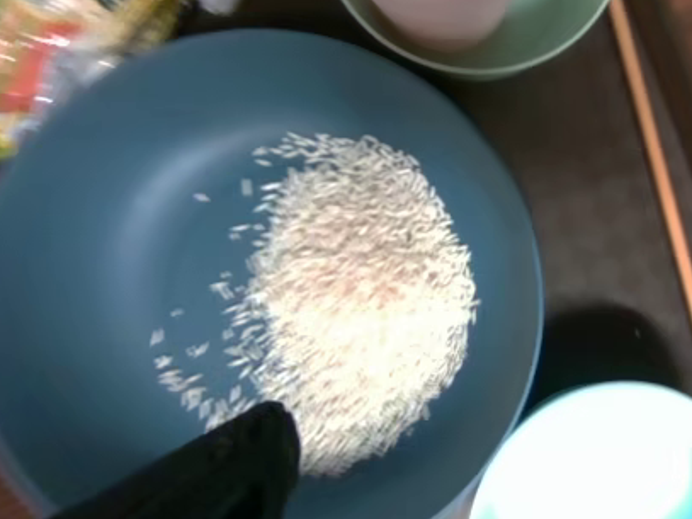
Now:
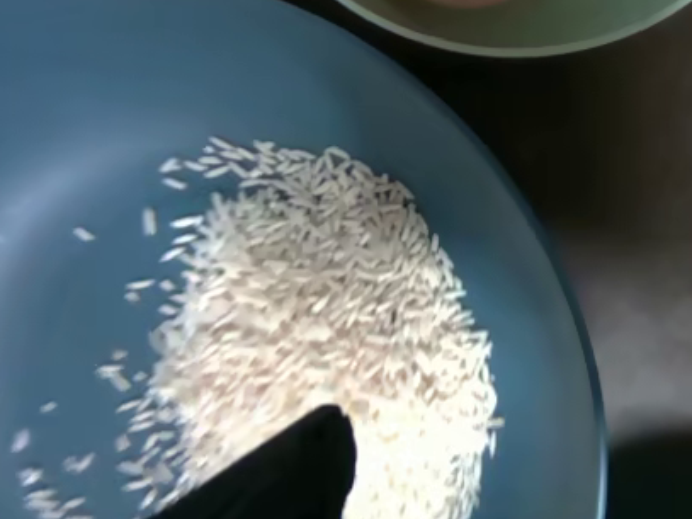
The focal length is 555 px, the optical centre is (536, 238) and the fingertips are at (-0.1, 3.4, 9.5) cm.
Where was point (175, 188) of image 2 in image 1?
[263, 165]
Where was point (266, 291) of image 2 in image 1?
[327, 225]
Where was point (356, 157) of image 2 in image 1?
[381, 141]
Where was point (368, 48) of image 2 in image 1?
[402, 70]
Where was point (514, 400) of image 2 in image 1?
[488, 286]
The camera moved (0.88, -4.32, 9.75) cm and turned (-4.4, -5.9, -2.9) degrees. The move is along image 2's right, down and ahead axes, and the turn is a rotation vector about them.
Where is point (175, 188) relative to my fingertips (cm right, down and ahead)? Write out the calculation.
In image 1: (263, 165)
Lens distortion: small
Without the rotation = (263, 165) rotated by (4.4, 5.9, 2.9) degrees = (333, 113)
Shift in x = 333 − 175 = 158 px
Pixels from centre = 333 − 536 = -203 px
Depth = (focal length × move right − pixels from centre × move ahead) / shift = (555 × 0.88 − (-203) × 9.75) / 158 = (488.4 − (-1979.25)) / 158 = 2467.65 / 158 = 15.6 cm
Right of the camera ≈ -10.3 cm
Down from the camera ≈ -1.4 cm
From the fingertips = (right, down, depth) − fingertips = (-10.3, -1.4, 15.6) − (-0.1, 3.4, 9.5) = (-10.2, -4.8, 6.1) cm
If I closed now, would that point be between the fingertips? no
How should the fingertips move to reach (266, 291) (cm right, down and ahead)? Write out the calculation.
In image 1: (327, 225)
Lens distortion: small
Without the rotation = (327, 225) rotated by (4.4, 5.9, 2.9) degrees = (391, 174)
Shift in x = 391 − 266 = 125 px
Pixels from centre = 391 − 536 = -145 px
Depth = (focal length × move right − pixels from centre × move ahead) / shift = (555 × 0.88 − (-145) × 9.75) / 125 = (488.4 − (-1413.75)) / 125 = 1902.15 / 125 = 15.2 cm
Right of the camera = (x − centre x) × depth / focal length = (266 − 536) × 15.2 / 555 = -7.4 cm
Down from the camera = (y − centre y) × depth / focal length = (291 − 238) × 15.2 / 555 = 1.5 cm
From the fingertips = (right, down, depth) − fingertips = (-7.4, 1.5, 15.2) − (-0.1, 3.4, 9.5) = (-7.3, -1.9, 5.7) cm
If I closed now, would that point be between the fingertips? no
